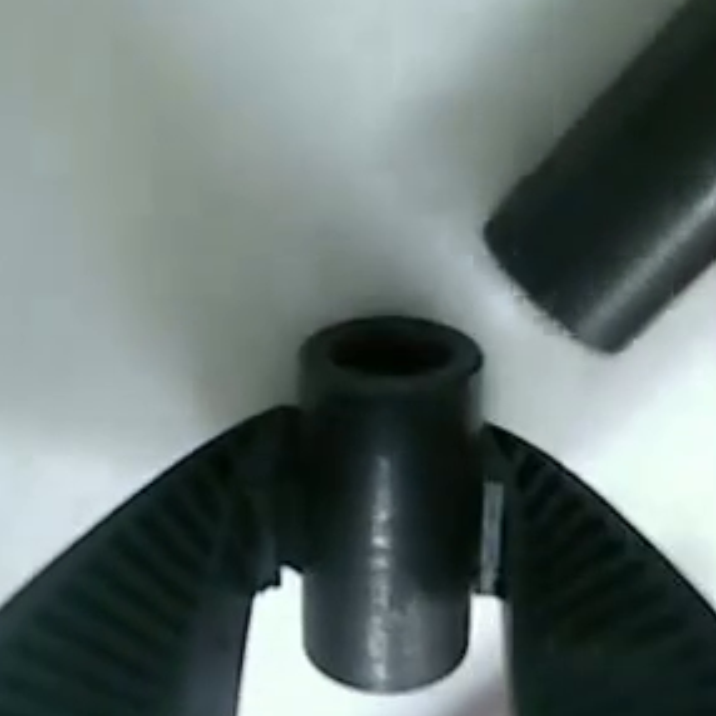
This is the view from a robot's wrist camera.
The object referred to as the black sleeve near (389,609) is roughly 3.9cm long.
